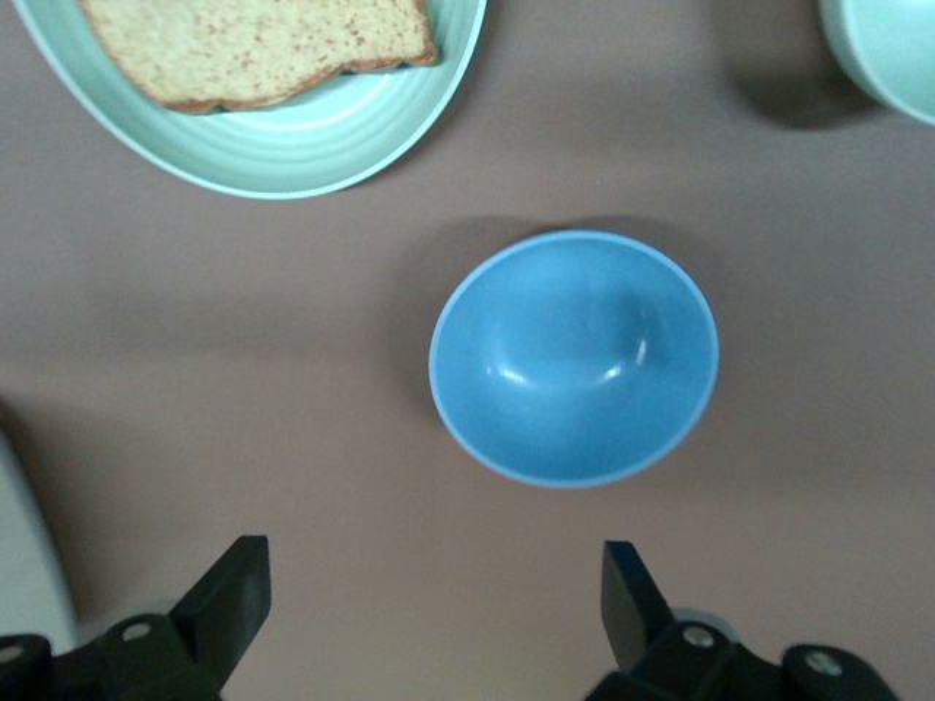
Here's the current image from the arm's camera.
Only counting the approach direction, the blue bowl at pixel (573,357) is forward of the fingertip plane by 6 in.
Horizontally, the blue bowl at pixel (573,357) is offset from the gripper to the right.
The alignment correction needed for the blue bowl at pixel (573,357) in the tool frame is 3 in to the right and 2 in up.
